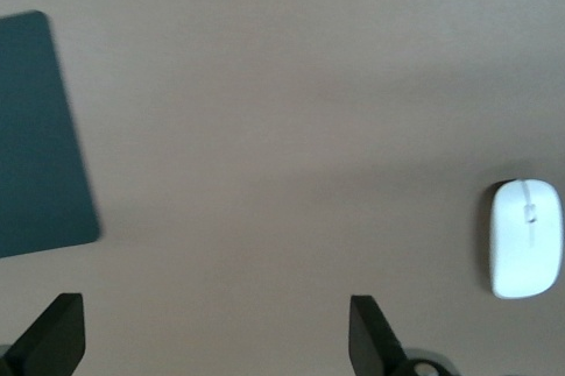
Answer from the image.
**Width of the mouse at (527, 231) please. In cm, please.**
6.0 centimetres

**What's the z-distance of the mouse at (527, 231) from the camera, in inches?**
15.4 inches

